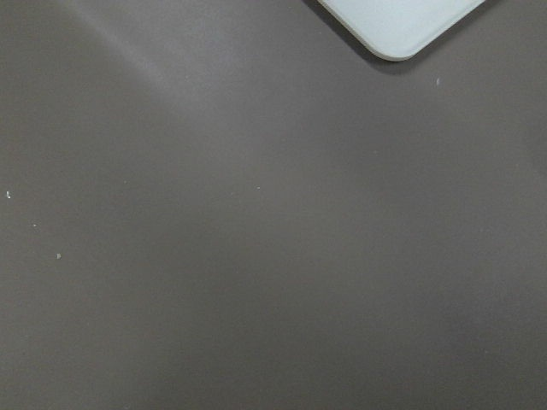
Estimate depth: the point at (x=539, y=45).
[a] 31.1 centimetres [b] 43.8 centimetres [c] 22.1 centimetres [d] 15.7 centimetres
b
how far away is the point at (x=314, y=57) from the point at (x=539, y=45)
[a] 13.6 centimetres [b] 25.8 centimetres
b
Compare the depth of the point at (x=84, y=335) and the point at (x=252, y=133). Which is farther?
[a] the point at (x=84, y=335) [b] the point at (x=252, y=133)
b
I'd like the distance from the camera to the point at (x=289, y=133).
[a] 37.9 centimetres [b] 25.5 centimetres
a
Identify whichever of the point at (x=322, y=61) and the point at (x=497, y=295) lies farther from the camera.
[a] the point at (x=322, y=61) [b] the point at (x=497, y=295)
a
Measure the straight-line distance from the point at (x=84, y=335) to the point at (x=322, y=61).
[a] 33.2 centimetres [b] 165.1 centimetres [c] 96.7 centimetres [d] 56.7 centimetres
a
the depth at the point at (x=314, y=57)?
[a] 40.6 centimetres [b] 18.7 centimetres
a
